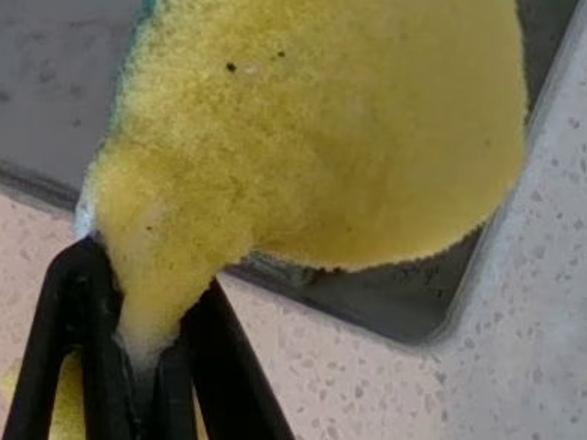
* **depth reading for the spot at pixel column 266, row 323:** 350 millimetres.
* **distance camera to the spot at pixel column 448, row 317:** 367 millimetres.
* **spatial distance the spot at pixel column 448, row 317 to the spot at pixel column 571, row 2:** 120 millimetres.
* **the spot at pixel column 410, row 308 distance from viewpoint:** 389 millimetres.
* **range to the spot at pixel column 581, row 365:** 367 millimetres.
* **the spot at pixel column 571, row 2 z distance from camera:** 385 millimetres.
* **Euclidean distance the spot at pixel column 266, row 323 to the spot at pixel column 410, row 308:** 66 millimetres.
